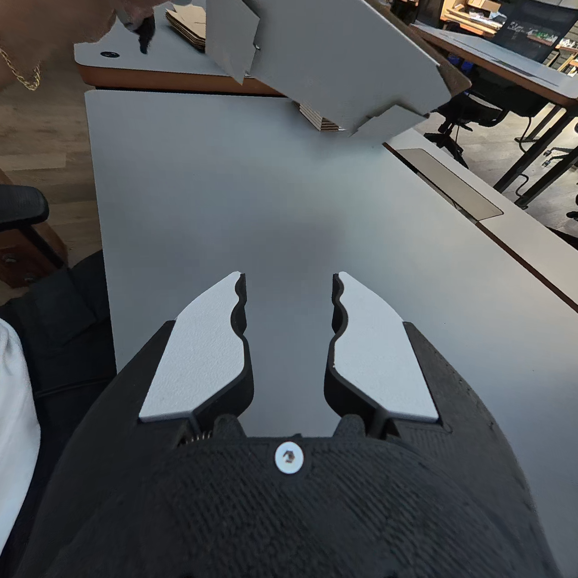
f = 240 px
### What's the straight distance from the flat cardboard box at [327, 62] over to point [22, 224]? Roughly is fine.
43 centimetres

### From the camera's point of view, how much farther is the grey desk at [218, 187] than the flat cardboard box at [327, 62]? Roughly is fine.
13 centimetres

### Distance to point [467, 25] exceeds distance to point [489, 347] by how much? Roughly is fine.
283 centimetres

